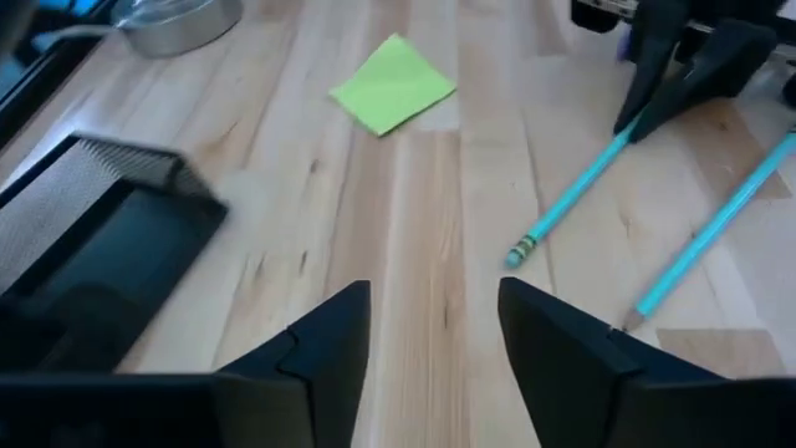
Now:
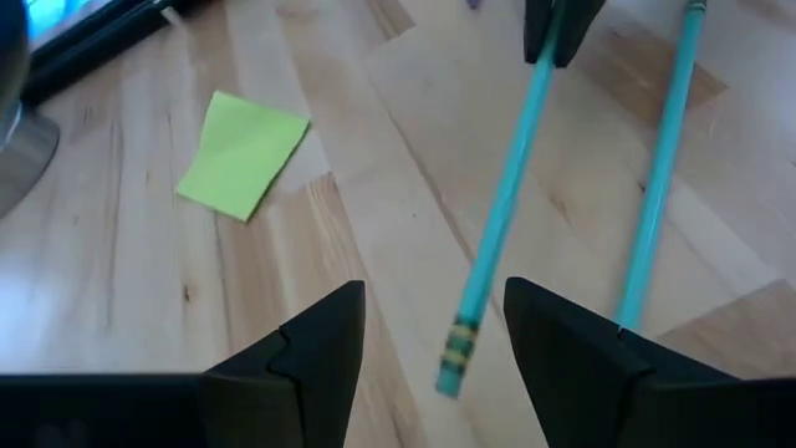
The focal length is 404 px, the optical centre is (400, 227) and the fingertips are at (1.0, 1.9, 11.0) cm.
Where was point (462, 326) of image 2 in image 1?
[527, 239]
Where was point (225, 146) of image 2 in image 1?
[380, 78]
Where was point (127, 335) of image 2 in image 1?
[256, 178]
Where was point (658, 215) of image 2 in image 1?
[695, 256]
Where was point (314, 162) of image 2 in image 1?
[448, 117]
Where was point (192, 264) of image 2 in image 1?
[325, 147]
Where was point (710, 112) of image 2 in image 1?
[768, 207]
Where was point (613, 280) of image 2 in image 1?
[644, 282]
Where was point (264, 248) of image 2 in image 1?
[387, 161]
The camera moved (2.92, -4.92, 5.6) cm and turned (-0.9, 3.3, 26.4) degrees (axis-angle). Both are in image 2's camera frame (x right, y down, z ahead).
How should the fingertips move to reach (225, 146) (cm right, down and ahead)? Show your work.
In image 1: (380, 78)
Lens distortion: small
Corrected for the turn = (380, 78) rotated by (0.9, -3.3, -26.4) degrees = (290, 100)
Shift in x = 290 - 225 = 65 px
Pixels from centre = 290 - 400 = -110 px
Depth = (focal length * move right - pixels from centre * move ahead) / shift = (404 * 2.92 - (-110) * 5.6) / 65 = (1179.68 - (-616)) / 65 = 1795.68 / 65 = 27.6 cm
Right of the camera = (x - centre x) * depth / focal length = (225 - 400) * 27.6 / 404 = -12.0 cm
Down from the camera = (y - centre y) * depth / focal length = (146 - 227) * 27.6 / 404 = -5.5 cm
From the fingertips = (right, down, depth) - fingertips = (-12.0, -5.5, 27.6) - (1.0, 1.9, 11.0) = (-13.0, -7.4, 16.6) cm
Would the fingertips close on that exact spot? no
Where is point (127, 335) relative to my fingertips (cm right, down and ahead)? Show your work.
In image 1: (256, 178)
Lens distortion: small
Corrected for the turn = (256, 178) rotated by (0.9, -3.3, -26.4) degrees = (221, 247)
Shift in x = 221 - 127 = 94 px
Pixels from centre = 221 - 400 = -179 px
Depth = (focal length * move right - pixels from centre * move ahead) / shift = (404 * 2.92 - (-179) * 5.6) / 94 = (1179.68 - (-1002.4)) / 94 = 2182.08 / 94 = 23.2 cm
Right of the camera ~ -15.9 cm
Down from the camera ~ 6.3 cm
From the fingertips = (right, down, depth) - fingertips = (-15.9, 6.3, 23.2) - (1.0, 1.9, 11.0) = (-16.9, 4.4, 12.2) cm
Would the fingertips close on that exact spot? no
